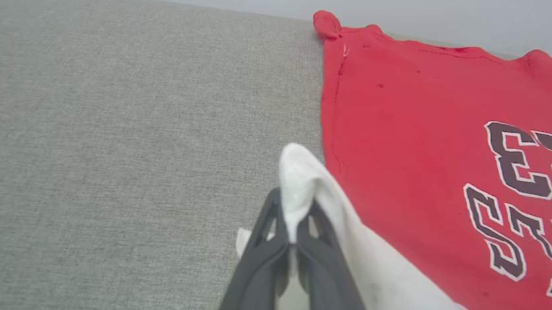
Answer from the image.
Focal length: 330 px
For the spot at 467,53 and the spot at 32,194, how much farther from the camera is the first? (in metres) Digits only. 0.173
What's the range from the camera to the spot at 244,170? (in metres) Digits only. 0.218
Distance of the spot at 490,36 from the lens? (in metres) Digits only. 0.574
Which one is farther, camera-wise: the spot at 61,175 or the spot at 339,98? spot at 339,98
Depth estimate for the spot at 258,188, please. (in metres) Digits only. 0.209
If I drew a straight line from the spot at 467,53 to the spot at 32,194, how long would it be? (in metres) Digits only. 0.434
